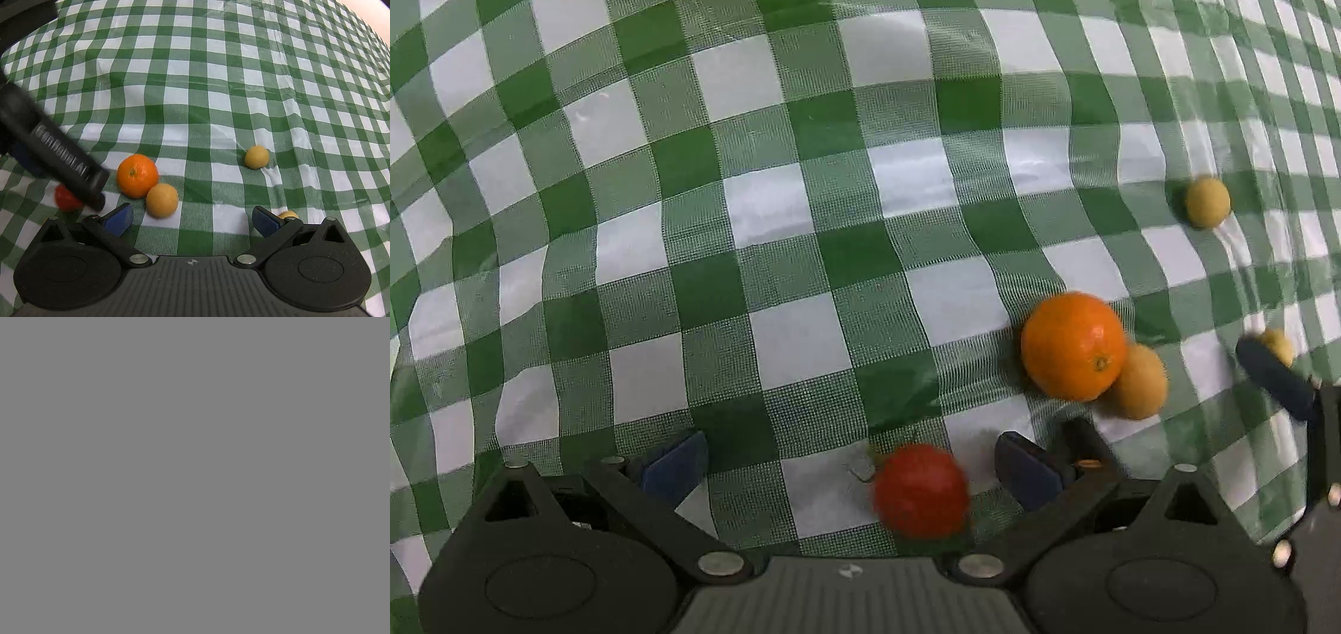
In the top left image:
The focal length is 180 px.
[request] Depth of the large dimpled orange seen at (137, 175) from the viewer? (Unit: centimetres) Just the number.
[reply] 14.8
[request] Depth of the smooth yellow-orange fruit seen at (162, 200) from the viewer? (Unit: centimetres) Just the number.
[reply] 14.3
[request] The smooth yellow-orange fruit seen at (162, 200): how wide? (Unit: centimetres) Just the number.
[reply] 2.8
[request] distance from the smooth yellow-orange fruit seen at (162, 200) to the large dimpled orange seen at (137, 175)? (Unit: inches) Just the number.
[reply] 1.2
